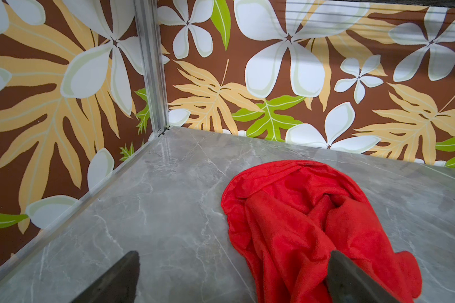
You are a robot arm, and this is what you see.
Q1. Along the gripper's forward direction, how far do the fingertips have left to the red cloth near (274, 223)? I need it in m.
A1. Around 0.089 meters

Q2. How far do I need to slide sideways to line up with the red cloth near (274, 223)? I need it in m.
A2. Right: 0.046 meters

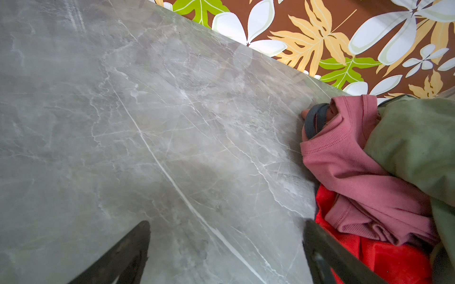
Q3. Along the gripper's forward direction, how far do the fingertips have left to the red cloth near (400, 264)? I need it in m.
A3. Around 0.050 meters

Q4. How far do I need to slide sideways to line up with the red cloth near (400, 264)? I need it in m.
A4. Right: 0.221 meters

